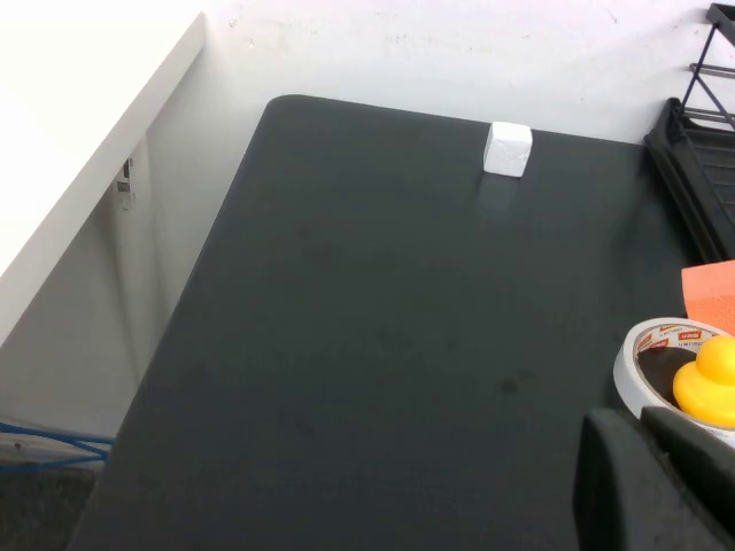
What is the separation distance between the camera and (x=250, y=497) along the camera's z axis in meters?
0.338

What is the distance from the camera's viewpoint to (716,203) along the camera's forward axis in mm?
559

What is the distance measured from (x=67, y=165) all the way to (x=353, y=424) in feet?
0.965

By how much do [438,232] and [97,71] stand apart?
1.115 ft

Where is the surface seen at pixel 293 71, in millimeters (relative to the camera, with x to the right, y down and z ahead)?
(-70, -214, 696)

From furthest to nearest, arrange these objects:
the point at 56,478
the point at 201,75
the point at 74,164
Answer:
the point at 56,478 → the point at 201,75 → the point at 74,164

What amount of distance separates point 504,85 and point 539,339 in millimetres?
331

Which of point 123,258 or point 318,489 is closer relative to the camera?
point 318,489

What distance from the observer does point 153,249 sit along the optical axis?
2.716 ft

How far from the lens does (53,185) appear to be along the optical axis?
0.486 meters

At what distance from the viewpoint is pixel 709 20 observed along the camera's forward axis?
62.5 cm

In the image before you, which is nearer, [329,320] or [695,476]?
[695,476]

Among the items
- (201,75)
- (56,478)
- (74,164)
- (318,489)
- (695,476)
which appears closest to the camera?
(695,476)

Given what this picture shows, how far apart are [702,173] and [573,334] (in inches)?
9.62

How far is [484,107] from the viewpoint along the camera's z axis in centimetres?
69.9

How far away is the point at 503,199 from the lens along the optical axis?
57.6 centimetres

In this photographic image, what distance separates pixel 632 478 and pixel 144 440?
12.15 inches

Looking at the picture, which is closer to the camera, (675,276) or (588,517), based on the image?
(588,517)

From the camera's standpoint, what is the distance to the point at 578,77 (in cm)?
67.3

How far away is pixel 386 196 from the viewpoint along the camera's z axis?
1.831 ft

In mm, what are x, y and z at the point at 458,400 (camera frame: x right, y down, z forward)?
(55, 66, 401)

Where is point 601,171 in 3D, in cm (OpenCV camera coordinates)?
(21.6, -10.3, 63.4)

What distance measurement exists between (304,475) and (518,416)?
5.06 inches
